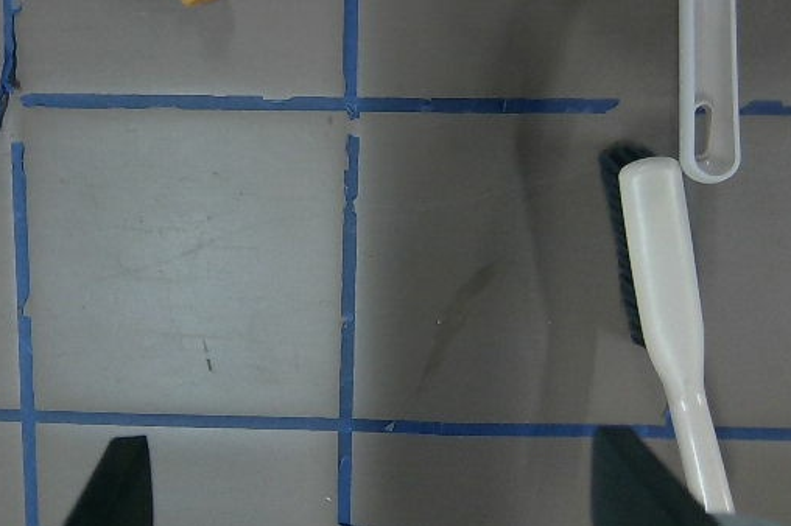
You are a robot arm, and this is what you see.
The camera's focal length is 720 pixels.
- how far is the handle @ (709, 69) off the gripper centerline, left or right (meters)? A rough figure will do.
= right 0.22
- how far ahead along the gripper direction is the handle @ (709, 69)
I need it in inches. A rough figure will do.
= 11
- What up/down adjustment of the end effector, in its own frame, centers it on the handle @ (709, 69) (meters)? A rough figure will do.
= up 0.10
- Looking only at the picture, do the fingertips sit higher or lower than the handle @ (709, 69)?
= lower
